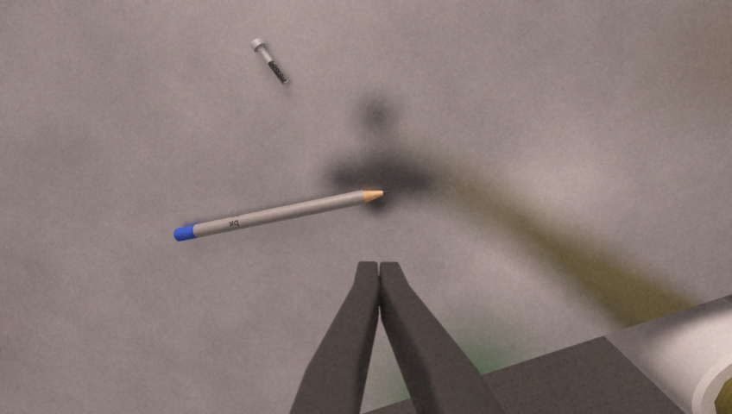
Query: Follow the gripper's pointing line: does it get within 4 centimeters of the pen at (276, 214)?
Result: No.
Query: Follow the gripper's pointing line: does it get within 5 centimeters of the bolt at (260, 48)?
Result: No.
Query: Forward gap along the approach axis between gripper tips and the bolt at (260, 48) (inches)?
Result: Ignoring sideways offset, the bolt at (260, 48) is ahead of the fingertips along the approach axis by 2.5 inches.
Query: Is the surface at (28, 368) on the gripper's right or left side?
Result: Horizontally, the surface at (28, 368) is offset from the gripper to the left.
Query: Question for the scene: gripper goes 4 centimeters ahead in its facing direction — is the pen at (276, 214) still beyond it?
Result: Yes.
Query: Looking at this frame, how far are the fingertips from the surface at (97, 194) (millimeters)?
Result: The surface at (97, 194) sits 199 millimeters from the gripper's fingertips.
